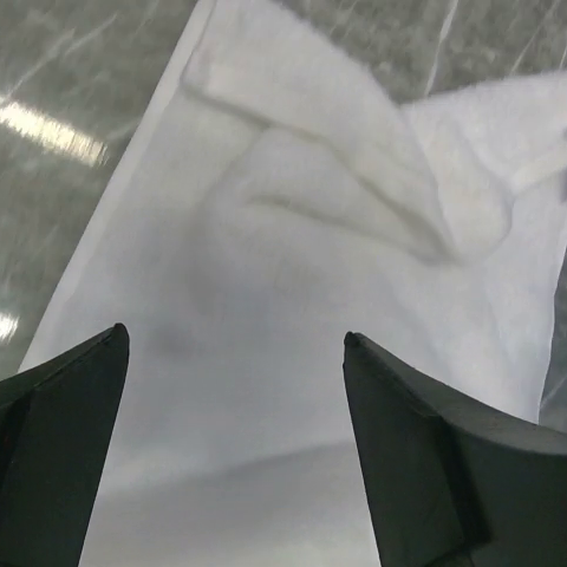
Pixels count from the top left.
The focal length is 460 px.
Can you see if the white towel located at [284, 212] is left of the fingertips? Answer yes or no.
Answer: no
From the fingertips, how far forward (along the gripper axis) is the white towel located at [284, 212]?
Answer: 12.4 cm
